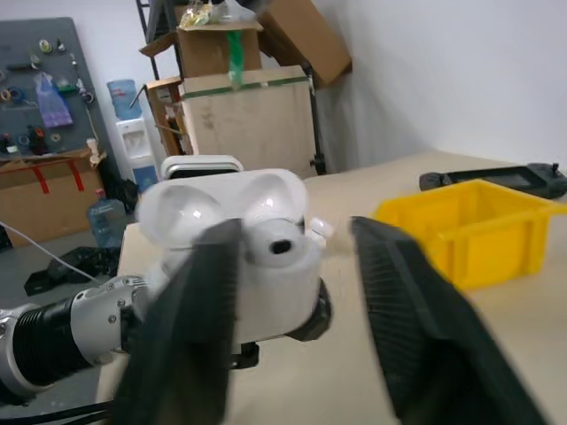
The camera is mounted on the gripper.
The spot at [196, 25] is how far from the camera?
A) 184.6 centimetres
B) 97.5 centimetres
B)
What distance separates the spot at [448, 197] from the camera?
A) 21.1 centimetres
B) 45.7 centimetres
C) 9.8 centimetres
B)
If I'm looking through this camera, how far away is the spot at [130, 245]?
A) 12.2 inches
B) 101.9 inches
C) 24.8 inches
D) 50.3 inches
C)
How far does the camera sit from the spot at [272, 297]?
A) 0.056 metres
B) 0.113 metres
B)
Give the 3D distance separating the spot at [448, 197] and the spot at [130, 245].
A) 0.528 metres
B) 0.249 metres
A)
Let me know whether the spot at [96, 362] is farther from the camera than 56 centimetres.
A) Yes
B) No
B)
